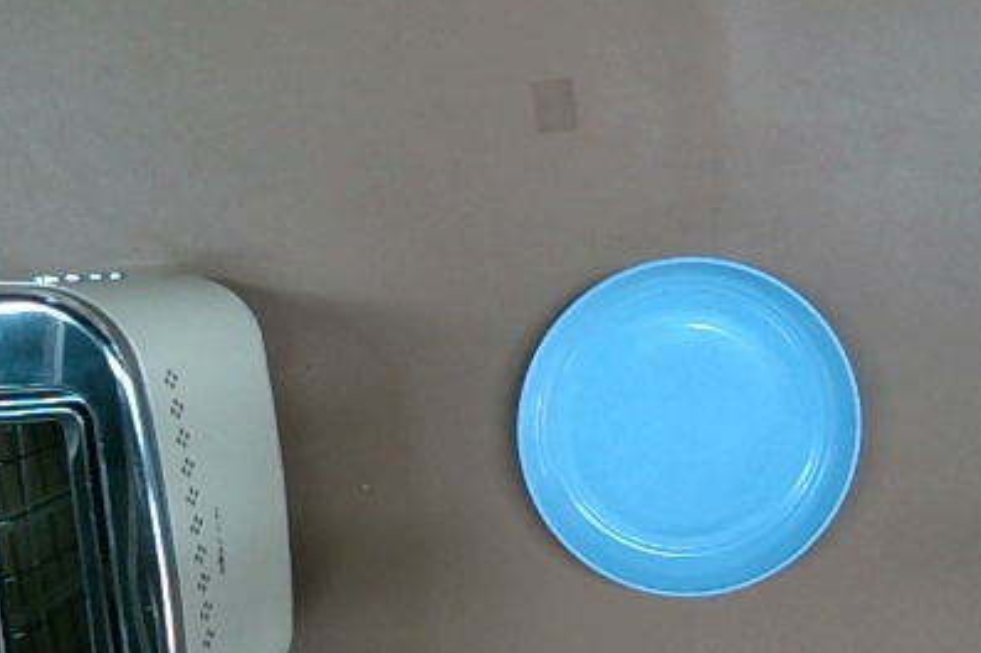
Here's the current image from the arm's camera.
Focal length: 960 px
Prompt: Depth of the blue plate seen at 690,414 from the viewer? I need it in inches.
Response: Depth: 22.3 in.

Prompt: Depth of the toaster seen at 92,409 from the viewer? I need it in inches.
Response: Depth: 15.1 in.

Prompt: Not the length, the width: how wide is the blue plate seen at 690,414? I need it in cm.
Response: Probably around 19.8 cm.

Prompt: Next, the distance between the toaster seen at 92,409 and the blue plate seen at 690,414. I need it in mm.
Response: That's roughly 318 mm.

